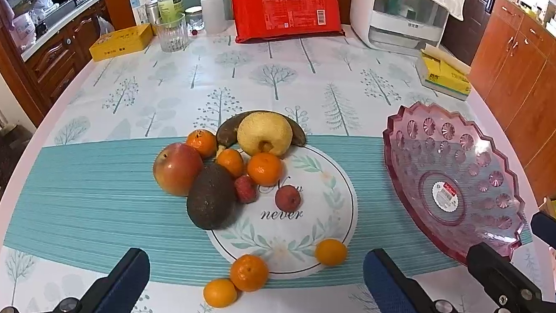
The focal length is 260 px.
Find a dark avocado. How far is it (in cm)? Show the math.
Location: (212, 197)
Edge pixels: (198, 226), (226, 169)
Apparent size = sqrt((226 - 198)^2 + (226 - 169)^2) = 64 px
Physical size: about 7.4 cm
Depth = focal length * physical size / apparent size = 260 * 7.4 / 64 = 30.1 cm
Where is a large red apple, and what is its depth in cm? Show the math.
Location: (177, 165)
Edge pixels: (164, 190), (188, 145)
Apparent size = sqrt((188 - 164)^2 + (190 - 145)^2) = 51 px
Physical size: about 6.4 cm
Depth = focal length * physical size / apparent size = 260 * 6.4 / 51 = 32.6 cm
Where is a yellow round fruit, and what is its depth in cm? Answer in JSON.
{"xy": [329, 252], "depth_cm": 26.0}
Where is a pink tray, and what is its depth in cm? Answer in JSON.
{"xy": [457, 186], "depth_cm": 31.8}
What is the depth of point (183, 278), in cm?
27.2
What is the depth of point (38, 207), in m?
0.327
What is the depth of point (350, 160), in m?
0.359
